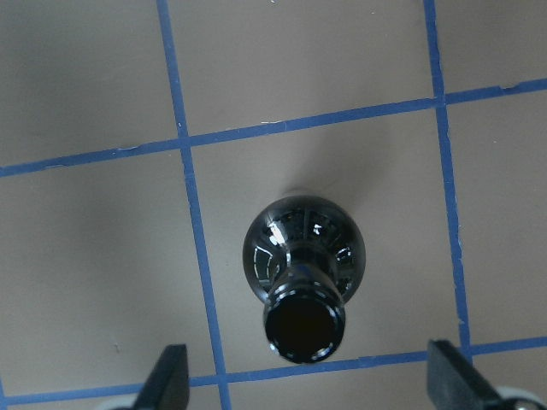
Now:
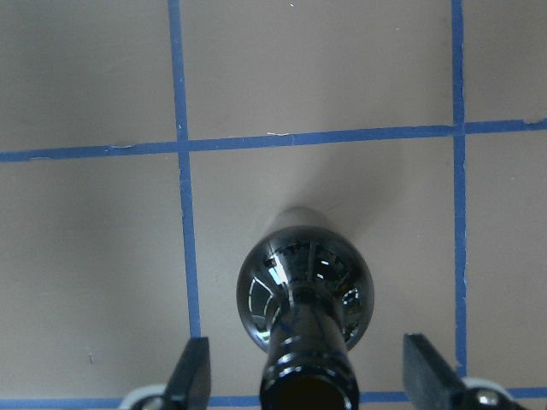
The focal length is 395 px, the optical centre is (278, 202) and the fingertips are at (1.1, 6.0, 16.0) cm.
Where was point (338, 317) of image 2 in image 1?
[332, 270]
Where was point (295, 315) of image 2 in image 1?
[291, 267]
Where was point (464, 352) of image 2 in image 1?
[465, 310]
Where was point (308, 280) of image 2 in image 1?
[304, 238]
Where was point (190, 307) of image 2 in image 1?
[204, 292]
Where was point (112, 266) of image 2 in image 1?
[128, 260]
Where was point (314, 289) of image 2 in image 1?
[309, 247]
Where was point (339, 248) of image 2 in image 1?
[332, 213]
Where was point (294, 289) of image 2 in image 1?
[291, 246]
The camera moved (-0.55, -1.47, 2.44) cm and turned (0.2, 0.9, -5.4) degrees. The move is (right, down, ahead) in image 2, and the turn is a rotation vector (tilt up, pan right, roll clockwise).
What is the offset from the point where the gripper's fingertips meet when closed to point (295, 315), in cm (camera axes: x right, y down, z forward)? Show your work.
Match in image 1: (291, 267)
Lens distortion: small
Without the rotation = (291, 267) rotated by (-0.2, -0.9, 5.4) degrees = (279, 269)
Parallax in y = 269 - 315 = -46 px
Pixels from centre = 269 - 202 = 67 px
Depth = (focal length * move down - pixels from centre * move ahead) / parallax = (395 * (-1.47) - 67 * 2.44) / (-46) = (-580.65 - 163.48) / (-46) = -744.13 / (-46) = 16.2 cm
Right of the camera = (x - centre x) * depth / focal length = (295 - 278) * 16.2 / 395 = 0.7 cm
Down from the camera = (y - centre y) * depth / focal length = (315 - 202) * 16.2 / 395 = 4.6 cm
Offset = (right, down, depth) - fingertips = (0.7, 4.6, 16.2) - (1.1, 6.0, 16.0) = (-0.4, -1.4, 0.2) cm
Between the fingers? maybe
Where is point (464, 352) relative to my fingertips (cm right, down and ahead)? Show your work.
Match in image 1: (465, 310)
Lens distortion: small
Without the rotation = (465, 310) rotated by (-0.2, -0.9, 5.4) degrees = (447, 327)
Parallax in y = 327 - 352 = -25 px
Pixels from centre = 327 - 202 = 125 px
Depth = (focal length * move down - pixels from centre * move ahead) / parallax = (395 * (-1.47) - 125 * 2.44) / (-25) = (-580.65 - 305) / (-25) = -885.65 / (-25) = 35.4 cm
Right of the camera = (x - centre x) * depth / focal length = (464 - 278) * 35.4 / 395 = 16.7 cm
Down from the camera = (y - centre y) * depth / focal length = (352 - 202) * 35.4 / 395 = 13.4 cm
Offset = (right, down, depth) - fingertips = (16.7, 13.4, 35.4) - (1.1, 6.0, 16.0) = (15.6, 7.4, 19.4) cm
Between the fingers? no
